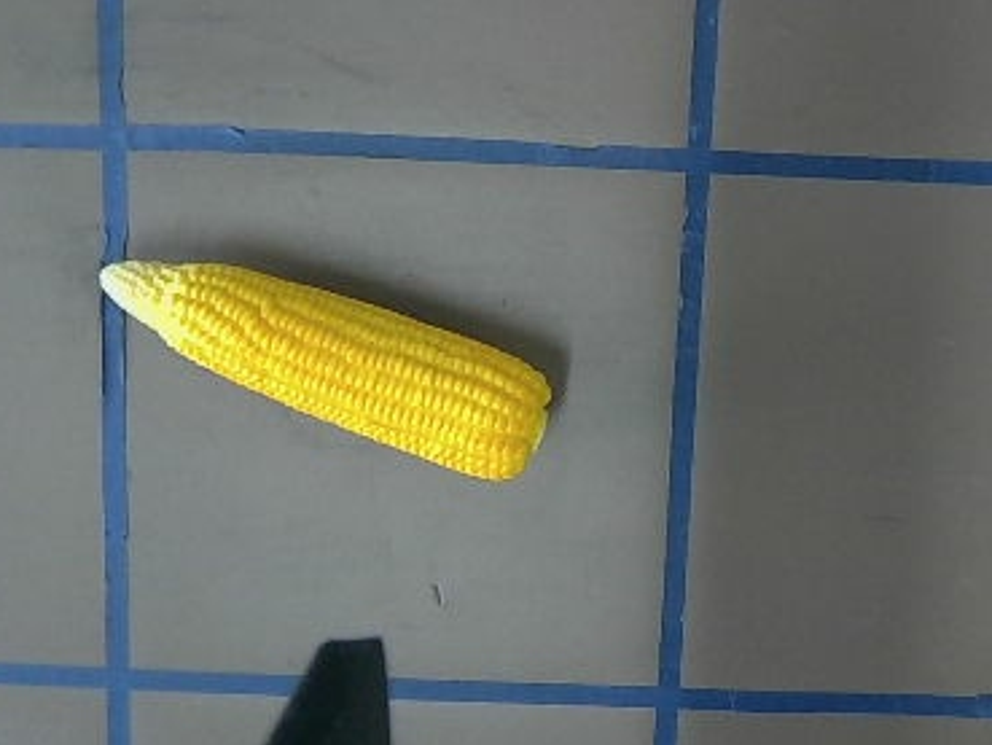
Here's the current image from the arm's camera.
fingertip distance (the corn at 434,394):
33.8 cm.
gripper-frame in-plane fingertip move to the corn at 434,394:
Left by 10.1 cm, then down by 4.5 cm.
